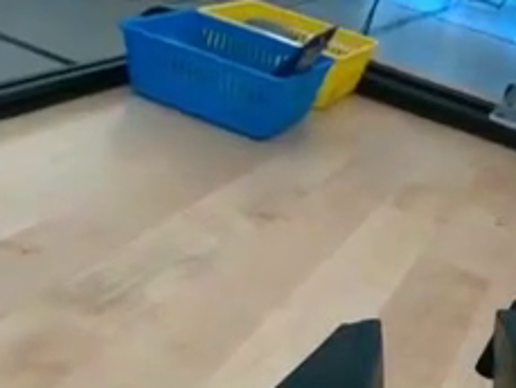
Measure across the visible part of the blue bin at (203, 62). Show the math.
Physical size ≈ 15.7 cm
Edge pixels: (125, 36), (311, 104)
Size in pixels = sqrt((311 - 125)^2 + (104 - 36)^2) = 198 px
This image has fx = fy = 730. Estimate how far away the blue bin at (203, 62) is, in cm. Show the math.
Distance = focal length * physical size / size in pixels = 730 * 15.7 / 198 = 57.9 cm
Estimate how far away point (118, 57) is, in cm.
62.0
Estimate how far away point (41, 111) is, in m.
0.533
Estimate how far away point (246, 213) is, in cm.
47.1
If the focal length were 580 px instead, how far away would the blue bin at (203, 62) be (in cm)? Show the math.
Distance = focal length * physical size / size in pixels = 580 * 15.7 / 198 = 46.0 cm
